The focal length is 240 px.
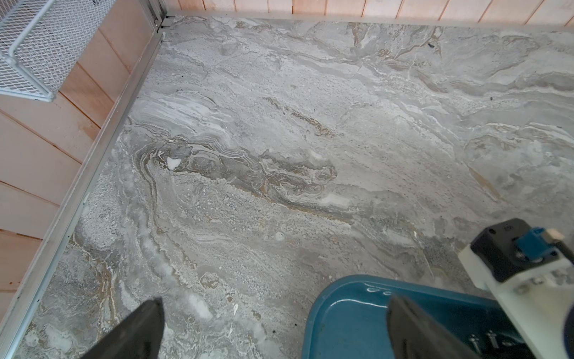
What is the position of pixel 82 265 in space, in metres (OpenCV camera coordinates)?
(-0.248, 0.097, 0.281)

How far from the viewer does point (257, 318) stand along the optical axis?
0.846ft

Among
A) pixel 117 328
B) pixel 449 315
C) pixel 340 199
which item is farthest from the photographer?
pixel 340 199

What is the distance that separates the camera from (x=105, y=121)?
0.402 metres

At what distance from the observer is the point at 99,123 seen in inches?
15.54

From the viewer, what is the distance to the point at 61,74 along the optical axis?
211 mm

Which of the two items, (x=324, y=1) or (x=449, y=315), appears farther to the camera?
(x=324, y=1)

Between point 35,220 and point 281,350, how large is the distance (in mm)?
368

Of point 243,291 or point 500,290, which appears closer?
point 500,290

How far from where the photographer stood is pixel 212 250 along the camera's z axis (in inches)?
11.21

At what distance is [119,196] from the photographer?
12.35 inches

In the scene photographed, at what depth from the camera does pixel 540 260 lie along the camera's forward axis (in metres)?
0.167

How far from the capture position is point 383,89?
0.367 meters

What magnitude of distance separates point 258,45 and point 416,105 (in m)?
0.273

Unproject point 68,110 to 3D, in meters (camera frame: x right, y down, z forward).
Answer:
(-0.334, -0.099, 0.344)

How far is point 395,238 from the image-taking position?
286 mm

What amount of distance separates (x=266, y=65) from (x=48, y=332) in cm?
43.0

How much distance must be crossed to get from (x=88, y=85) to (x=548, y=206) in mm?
658

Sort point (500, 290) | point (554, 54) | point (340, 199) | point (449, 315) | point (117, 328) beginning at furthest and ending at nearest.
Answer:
point (554, 54) → point (340, 199) → point (449, 315) → point (500, 290) → point (117, 328)

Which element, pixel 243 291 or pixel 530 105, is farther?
pixel 530 105

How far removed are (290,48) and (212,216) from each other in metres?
0.296

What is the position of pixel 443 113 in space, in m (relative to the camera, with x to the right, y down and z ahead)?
(0.221, -0.088, 0.348)

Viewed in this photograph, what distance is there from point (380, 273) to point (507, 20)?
1.570 feet
